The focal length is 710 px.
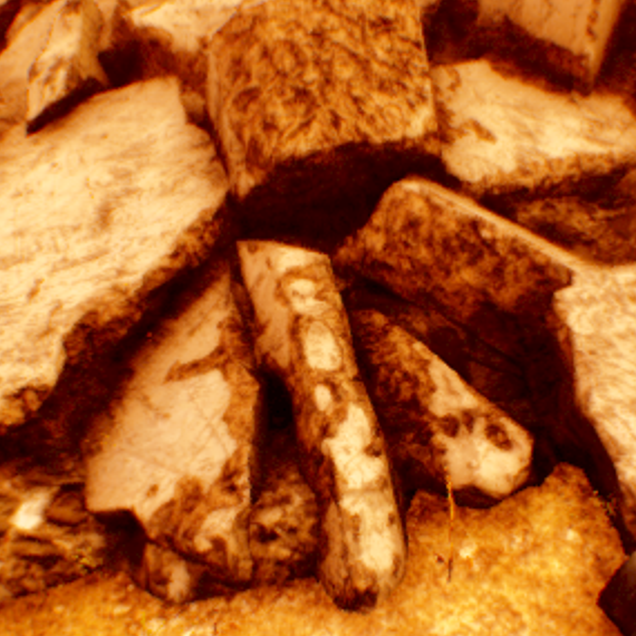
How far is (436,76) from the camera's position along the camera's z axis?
19.4ft

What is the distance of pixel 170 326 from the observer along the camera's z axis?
4985mm

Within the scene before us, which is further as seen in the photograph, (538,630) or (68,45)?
(68,45)

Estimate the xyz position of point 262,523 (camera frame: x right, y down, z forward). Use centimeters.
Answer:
(-29, 110, 374)

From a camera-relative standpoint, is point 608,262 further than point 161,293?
Yes

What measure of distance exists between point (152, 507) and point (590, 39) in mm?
4996

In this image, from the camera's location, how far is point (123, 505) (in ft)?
13.5

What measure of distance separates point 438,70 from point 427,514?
12.3ft

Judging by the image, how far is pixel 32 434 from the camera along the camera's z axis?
4.48m

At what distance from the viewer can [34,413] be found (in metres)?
4.39

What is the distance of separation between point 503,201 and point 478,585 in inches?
117

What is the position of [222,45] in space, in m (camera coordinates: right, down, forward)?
(-0.69, -1.97, 5.40)

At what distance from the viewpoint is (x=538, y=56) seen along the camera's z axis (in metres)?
6.20

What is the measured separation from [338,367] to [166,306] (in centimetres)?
160

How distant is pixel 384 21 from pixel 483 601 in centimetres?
396

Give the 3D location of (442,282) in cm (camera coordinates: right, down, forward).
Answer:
(83, -22, 468)

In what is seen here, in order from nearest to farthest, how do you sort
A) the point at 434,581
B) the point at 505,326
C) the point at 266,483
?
1. the point at 434,581
2. the point at 266,483
3. the point at 505,326

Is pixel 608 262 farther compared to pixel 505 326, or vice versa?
pixel 608 262

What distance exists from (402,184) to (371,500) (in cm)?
219

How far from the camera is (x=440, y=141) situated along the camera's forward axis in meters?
5.43

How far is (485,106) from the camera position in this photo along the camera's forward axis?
5.83m

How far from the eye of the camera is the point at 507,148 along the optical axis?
556cm

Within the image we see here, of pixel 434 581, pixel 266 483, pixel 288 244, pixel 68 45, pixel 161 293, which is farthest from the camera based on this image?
pixel 68 45
